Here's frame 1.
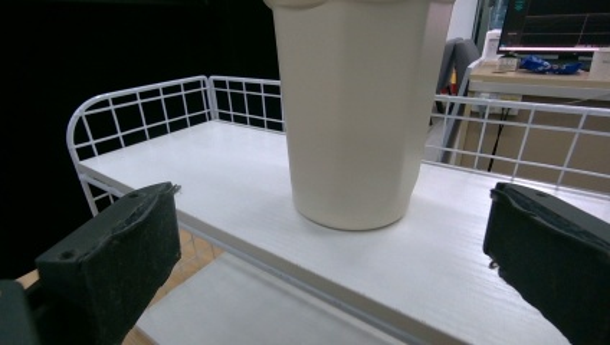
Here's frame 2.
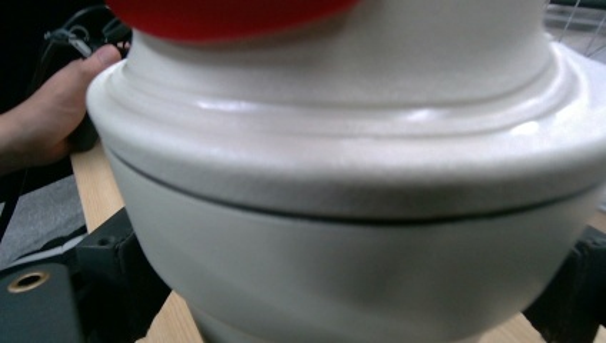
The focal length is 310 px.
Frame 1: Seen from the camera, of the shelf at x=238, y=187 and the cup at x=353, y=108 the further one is the shelf.
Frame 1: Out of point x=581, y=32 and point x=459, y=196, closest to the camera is point x=459, y=196.
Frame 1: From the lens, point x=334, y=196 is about 0.154 m away.
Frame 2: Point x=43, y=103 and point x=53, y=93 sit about 0.014 m from each other.
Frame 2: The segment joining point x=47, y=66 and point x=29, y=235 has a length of 1.162 m.
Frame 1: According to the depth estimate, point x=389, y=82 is 0.127 m from the camera.
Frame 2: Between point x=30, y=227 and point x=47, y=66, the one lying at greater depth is point x=30, y=227.
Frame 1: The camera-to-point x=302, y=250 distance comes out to 0.151 m.
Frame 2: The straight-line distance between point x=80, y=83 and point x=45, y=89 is 0.040 m.
